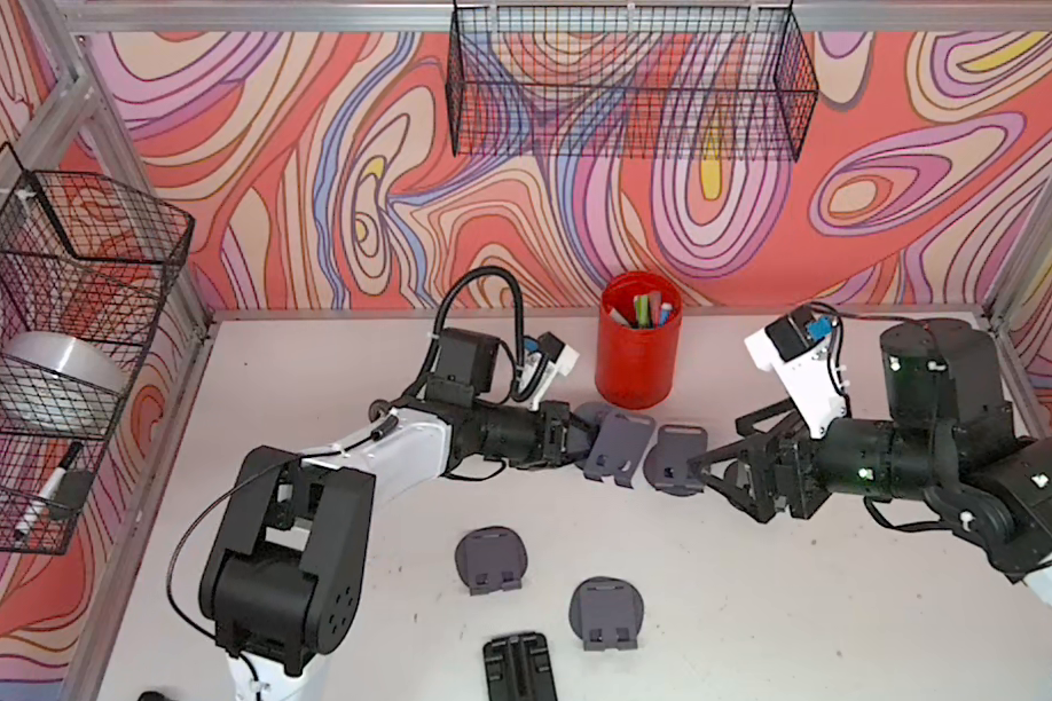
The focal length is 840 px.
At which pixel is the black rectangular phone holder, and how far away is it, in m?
(518, 668), 0.871 m
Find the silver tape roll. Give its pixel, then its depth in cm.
(65, 385), 71.0 cm
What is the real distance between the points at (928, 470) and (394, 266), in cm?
83.8
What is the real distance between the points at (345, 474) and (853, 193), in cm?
82.3
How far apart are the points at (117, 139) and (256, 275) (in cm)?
26.1
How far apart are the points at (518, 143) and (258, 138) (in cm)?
32.4
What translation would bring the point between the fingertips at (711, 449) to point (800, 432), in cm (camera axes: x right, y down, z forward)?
5.0, -1.8, -9.0
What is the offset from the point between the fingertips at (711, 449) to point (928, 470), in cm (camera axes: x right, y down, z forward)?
12.3, 0.5, -13.7
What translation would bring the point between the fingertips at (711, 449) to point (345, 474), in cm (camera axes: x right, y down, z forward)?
-27.4, 0.9, -12.7
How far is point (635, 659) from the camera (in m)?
0.903
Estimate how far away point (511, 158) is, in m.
1.075
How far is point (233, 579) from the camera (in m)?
0.562
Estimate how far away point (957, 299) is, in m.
1.272
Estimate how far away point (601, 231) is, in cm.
116.6
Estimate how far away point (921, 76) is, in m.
0.996
